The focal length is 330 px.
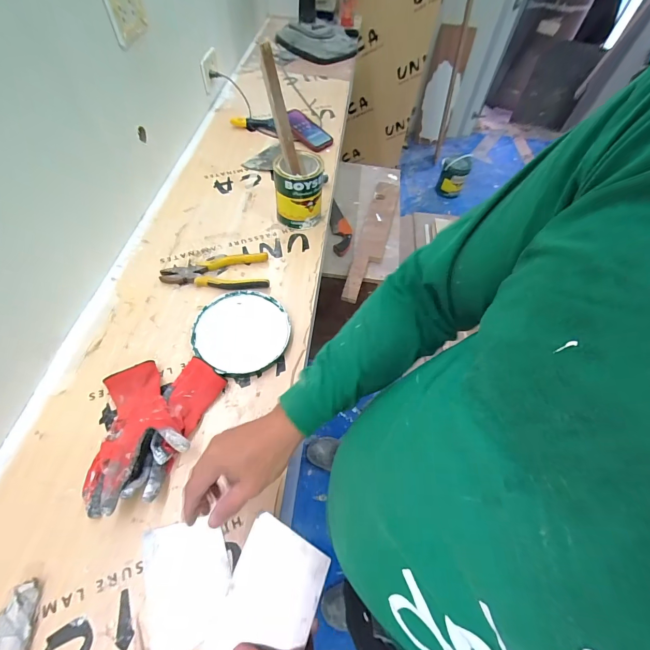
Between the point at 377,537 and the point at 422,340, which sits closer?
the point at 377,537

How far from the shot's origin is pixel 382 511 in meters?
0.260

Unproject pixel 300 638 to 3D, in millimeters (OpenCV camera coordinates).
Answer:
(-26, 330, 349)

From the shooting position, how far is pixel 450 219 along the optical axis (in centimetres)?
216.4

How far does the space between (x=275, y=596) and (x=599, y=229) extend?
0.446 metres

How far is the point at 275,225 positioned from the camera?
2.554 feet

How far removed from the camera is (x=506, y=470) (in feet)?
0.645

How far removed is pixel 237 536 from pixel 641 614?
16.99 inches

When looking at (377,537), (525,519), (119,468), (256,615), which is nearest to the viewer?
(525,519)

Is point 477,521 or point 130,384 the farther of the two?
point 130,384

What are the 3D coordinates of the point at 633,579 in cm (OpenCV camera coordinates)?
(12.1, 10.0, 13.1)

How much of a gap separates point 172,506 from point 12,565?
19.0 centimetres

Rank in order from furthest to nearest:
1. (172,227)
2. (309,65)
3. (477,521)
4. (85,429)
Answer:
(309,65)
(172,227)
(85,429)
(477,521)

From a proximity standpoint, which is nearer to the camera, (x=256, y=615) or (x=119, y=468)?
(x=256, y=615)

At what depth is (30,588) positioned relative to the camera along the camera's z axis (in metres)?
0.391

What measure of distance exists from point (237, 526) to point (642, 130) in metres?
0.540

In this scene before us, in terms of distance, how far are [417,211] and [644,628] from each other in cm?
238.4

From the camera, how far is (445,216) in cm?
216.7

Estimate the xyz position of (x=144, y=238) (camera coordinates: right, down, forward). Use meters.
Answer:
(-0.393, -0.188, 0.722)

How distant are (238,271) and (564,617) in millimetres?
658

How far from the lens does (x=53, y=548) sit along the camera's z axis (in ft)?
1.388

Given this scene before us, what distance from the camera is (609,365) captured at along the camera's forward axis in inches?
6.14

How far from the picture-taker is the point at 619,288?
0.521ft
